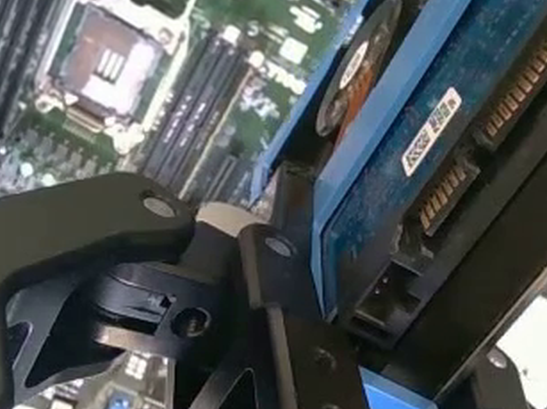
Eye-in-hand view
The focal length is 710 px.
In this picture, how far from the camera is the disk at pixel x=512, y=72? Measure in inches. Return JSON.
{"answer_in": 4.0}
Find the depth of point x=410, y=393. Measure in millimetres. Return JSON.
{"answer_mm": 113}
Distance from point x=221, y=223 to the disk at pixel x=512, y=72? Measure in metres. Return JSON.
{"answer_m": 0.056}
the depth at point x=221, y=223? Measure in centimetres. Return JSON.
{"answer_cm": 12.8}
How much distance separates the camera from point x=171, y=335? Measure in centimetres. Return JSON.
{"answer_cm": 11.1}
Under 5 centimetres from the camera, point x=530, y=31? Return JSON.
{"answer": false}
